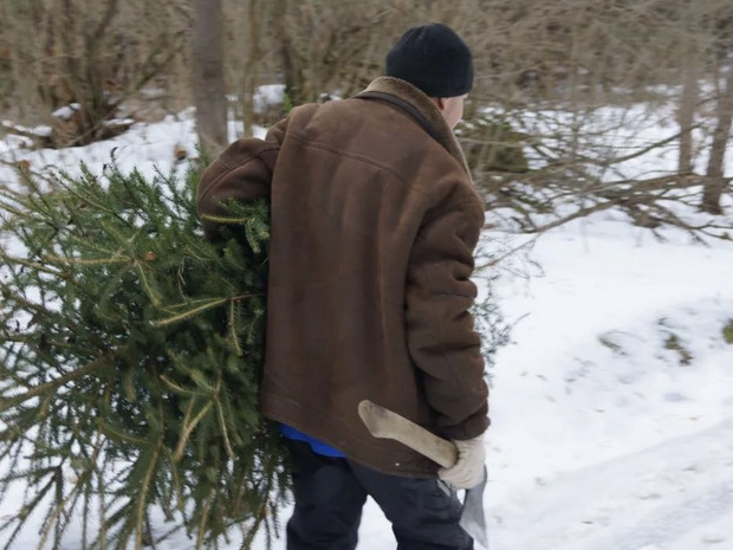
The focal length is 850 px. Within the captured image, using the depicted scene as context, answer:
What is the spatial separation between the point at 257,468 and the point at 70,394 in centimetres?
58

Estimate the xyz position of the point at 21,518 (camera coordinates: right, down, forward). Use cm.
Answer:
(-97, 69, 234)

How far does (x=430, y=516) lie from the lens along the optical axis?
7.65ft

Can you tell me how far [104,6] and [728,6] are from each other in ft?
20.7

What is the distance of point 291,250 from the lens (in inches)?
87.5

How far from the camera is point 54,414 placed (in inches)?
91.8

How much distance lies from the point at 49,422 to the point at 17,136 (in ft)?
21.6

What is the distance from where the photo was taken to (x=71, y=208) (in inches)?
96.2

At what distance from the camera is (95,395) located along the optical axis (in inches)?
91.3

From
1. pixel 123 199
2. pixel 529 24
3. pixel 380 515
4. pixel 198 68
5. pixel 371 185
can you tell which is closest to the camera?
pixel 371 185

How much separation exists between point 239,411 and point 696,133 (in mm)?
7210

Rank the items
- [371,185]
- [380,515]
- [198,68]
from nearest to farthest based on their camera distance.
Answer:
1. [371,185]
2. [380,515]
3. [198,68]

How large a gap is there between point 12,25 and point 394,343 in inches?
274

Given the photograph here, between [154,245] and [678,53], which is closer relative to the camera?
[154,245]

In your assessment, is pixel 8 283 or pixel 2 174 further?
pixel 2 174

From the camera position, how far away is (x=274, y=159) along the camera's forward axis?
2.30 m

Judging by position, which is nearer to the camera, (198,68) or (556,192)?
(198,68)

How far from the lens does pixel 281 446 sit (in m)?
2.49

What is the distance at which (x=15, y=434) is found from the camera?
2260 millimetres

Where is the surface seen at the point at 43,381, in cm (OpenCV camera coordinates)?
(-92, 30, 236)

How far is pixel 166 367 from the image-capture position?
2335 mm

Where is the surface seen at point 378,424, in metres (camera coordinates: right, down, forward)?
(0.03, 0.37, 2.11)

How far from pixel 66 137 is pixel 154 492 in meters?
6.76
